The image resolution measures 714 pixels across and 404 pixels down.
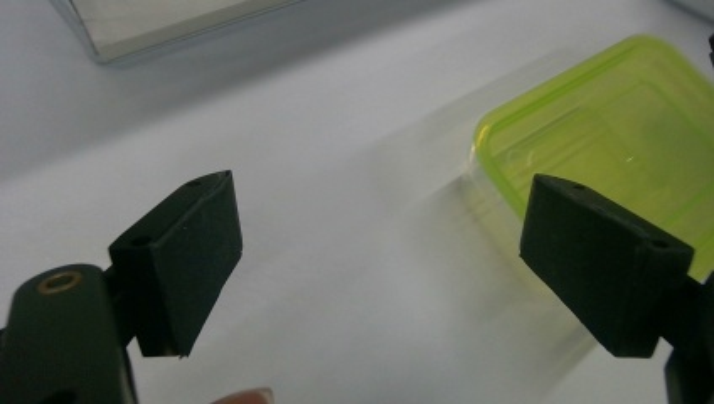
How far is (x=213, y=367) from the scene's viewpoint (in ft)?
0.513

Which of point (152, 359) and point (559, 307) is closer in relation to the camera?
point (152, 359)

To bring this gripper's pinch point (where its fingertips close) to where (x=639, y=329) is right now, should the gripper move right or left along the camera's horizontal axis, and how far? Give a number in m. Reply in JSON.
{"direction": "right", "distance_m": 0.047}

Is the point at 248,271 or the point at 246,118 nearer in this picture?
the point at 248,271

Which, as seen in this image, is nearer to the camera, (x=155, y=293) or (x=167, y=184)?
(x=155, y=293)

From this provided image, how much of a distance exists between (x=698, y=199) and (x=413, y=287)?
19.9 centimetres

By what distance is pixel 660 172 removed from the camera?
9.18 inches

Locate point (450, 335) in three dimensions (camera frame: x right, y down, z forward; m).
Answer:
(0.047, 0.066, 0.178)

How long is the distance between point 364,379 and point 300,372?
29 millimetres

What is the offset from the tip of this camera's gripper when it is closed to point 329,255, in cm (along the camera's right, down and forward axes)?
(-2.4, 2.0, 7.0)

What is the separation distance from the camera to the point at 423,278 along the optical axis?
7.32 inches

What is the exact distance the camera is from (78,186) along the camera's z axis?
0.174 metres

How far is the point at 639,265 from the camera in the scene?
7.0cm

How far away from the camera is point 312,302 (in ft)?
0.567

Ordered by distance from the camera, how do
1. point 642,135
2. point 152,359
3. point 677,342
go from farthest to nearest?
point 642,135 → point 152,359 → point 677,342

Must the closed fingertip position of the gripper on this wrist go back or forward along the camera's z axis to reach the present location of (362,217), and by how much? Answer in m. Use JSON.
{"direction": "forward", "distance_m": 0.080}

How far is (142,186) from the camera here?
7.04 inches

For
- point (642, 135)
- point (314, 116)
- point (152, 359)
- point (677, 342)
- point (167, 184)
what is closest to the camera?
point (677, 342)

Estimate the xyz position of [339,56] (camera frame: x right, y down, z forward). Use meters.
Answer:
(-0.010, -0.090, 0.227)

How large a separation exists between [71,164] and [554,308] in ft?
0.840

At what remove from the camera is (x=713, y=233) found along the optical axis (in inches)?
8.77

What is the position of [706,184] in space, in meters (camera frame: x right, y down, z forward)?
(0.228, -0.011, 0.235)

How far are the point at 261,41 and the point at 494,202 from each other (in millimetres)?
169

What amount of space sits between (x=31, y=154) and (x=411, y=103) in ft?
0.660

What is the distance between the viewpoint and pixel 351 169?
201 mm

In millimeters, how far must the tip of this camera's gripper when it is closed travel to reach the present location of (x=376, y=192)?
87

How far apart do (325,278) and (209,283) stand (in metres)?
0.095
